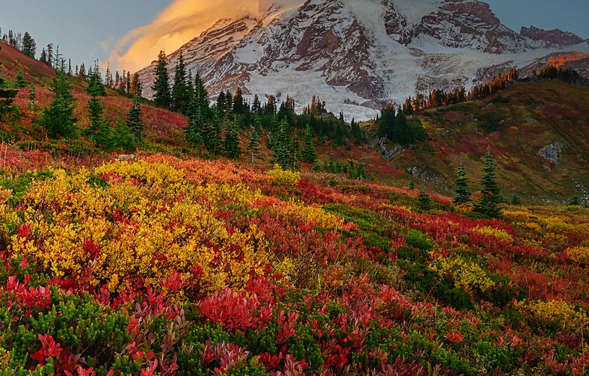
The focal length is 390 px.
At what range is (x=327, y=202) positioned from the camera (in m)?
16.6

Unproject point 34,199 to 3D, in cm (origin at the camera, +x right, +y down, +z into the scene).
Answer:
(-472, 22, 625)

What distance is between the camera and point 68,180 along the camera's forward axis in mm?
7792

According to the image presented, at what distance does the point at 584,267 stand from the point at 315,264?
11.6 meters

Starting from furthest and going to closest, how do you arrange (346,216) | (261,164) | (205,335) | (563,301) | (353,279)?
(261,164) > (346,216) > (563,301) > (353,279) > (205,335)

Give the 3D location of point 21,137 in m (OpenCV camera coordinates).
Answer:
(-13.09, -2.37, 16.24)

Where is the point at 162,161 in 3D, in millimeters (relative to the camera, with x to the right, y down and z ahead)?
(-5252, -1056, 14446)

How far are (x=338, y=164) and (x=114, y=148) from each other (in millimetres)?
55060

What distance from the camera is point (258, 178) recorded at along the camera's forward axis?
16925 mm

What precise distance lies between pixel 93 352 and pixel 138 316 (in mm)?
537

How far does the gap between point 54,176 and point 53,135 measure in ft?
44.1

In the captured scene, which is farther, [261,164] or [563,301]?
[261,164]

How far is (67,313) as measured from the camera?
3.54 m

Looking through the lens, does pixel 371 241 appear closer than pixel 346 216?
Yes

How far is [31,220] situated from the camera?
5.19 m

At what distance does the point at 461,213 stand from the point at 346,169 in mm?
51498

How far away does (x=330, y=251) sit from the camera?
846 centimetres

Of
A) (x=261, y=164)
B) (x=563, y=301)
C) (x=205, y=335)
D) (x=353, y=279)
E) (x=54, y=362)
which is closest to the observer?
(x=54, y=362)

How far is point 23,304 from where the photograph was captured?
3530mm

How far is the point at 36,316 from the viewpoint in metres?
3.63

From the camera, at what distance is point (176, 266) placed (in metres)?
5.31

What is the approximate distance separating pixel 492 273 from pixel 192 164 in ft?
35.5

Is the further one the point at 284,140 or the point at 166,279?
the point at 284,140
